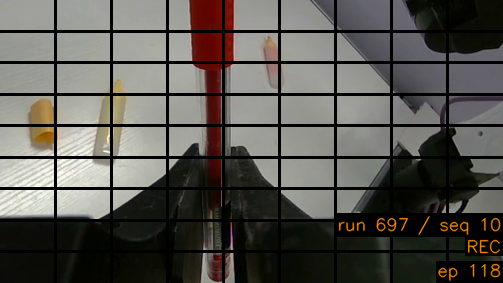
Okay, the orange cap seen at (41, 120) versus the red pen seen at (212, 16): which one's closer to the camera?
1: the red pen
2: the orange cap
1
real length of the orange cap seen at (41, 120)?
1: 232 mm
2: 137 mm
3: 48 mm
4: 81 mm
3
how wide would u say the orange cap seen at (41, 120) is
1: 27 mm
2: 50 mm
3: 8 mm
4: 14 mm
1
